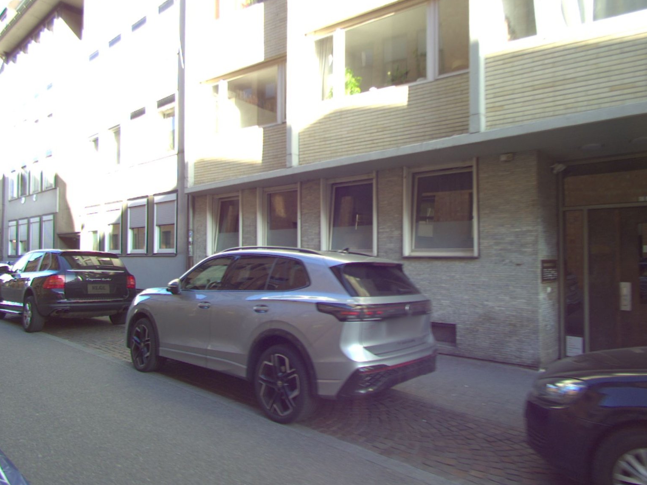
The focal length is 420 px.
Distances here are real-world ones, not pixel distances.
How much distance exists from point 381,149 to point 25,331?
7816mm

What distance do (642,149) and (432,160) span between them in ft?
9.45

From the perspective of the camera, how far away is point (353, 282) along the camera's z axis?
3847mm

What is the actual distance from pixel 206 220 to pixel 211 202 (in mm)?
443

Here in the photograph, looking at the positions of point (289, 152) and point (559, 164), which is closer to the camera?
point (559, 164)

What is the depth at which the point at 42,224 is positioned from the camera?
59.2 ft

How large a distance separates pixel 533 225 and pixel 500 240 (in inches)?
19.8

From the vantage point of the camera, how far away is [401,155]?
6646 millimetres

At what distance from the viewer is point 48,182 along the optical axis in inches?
715

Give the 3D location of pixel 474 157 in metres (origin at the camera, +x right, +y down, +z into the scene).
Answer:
(2.38, -1.29, 6.65)

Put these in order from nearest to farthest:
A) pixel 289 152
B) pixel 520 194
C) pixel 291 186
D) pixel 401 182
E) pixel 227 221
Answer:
pixel 520 194 → pixel 401 182 → pixel 289 152 → pixel 291 186 → pixel 227 221

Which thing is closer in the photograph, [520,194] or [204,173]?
[520,194]

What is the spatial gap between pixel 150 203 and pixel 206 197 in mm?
2712

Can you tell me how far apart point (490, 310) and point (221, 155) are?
6.80m

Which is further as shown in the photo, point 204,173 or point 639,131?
point 204,173

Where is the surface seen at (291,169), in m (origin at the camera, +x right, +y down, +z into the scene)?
(-0.60, -1.35, 8.05)

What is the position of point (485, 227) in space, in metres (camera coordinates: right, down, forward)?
(2.48, -0.23, 6.47)

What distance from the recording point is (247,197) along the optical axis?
380 inches

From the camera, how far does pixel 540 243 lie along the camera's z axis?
19.7 feet

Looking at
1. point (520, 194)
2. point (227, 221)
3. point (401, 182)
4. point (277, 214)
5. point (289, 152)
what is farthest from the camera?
point (227, 221)

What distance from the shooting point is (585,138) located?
225 inches

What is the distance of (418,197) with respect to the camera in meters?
7.45

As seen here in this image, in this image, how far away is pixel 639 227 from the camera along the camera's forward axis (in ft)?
19.5
